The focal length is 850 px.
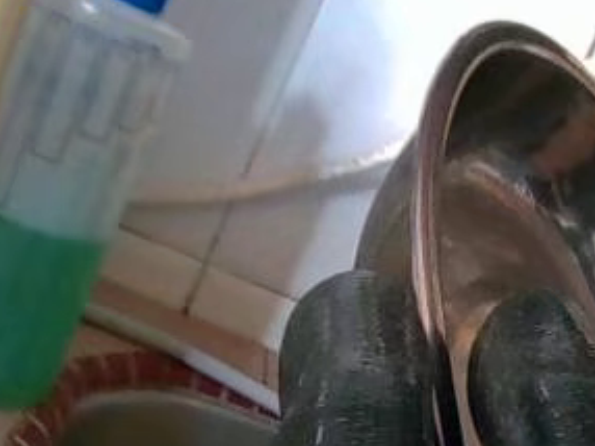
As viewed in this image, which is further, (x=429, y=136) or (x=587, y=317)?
(x=587, y=317)

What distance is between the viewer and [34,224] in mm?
331

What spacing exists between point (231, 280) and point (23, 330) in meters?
0.197

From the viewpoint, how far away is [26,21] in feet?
1.068

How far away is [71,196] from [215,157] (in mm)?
188

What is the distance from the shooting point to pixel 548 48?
0.191 metres

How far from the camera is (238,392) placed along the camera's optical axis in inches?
18.28

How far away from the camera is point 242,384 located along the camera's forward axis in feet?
1.512

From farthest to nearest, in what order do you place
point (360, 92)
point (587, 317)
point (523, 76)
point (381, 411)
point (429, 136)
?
point (360, 92) → point (587, 317) → point (523, 76) → point (429, 136) → point (381, 411)

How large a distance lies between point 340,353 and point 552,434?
0.022 meters

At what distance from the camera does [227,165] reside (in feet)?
1.689

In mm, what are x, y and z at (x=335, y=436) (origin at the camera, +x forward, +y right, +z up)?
(67, 3, -17)

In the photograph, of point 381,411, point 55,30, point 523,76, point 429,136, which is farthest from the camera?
point 55,30

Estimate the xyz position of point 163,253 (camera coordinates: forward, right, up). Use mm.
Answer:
(526, -81, -19)

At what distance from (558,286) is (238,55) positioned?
330mm

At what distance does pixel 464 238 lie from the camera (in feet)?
0.609

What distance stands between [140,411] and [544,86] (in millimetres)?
308

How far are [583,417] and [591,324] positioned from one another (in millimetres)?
159

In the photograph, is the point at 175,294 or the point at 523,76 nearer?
the point at 523,76

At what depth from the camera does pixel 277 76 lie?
0.506 meters

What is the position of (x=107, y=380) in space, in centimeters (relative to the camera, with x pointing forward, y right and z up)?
(42.8, -9.4, -7.9)

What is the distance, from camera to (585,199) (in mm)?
218
